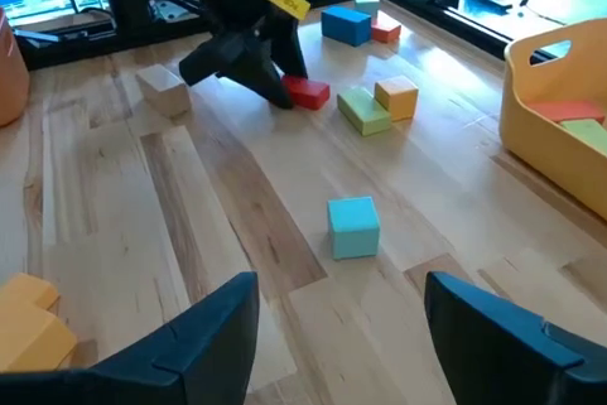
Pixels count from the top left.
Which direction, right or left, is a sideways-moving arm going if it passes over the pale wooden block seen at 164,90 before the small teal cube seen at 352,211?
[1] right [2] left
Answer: [1]
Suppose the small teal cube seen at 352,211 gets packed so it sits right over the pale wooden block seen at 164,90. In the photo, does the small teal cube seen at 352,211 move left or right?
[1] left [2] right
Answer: [1]
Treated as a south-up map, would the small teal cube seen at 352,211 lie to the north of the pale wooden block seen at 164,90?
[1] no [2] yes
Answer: [2]
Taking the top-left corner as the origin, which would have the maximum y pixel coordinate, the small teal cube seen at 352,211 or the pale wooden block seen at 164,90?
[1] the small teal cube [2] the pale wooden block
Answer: [1]
